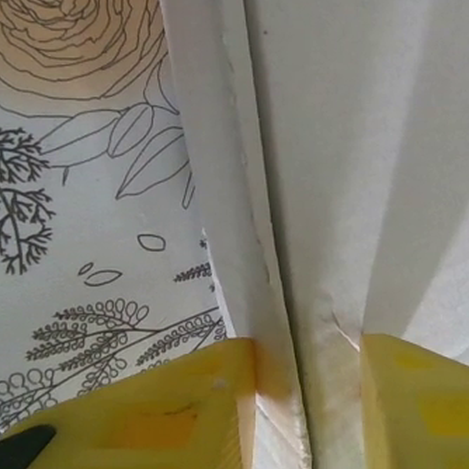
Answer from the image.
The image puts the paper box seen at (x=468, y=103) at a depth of 4.4 in.
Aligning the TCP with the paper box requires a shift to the right.
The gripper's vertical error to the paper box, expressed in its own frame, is 1.3 in up.
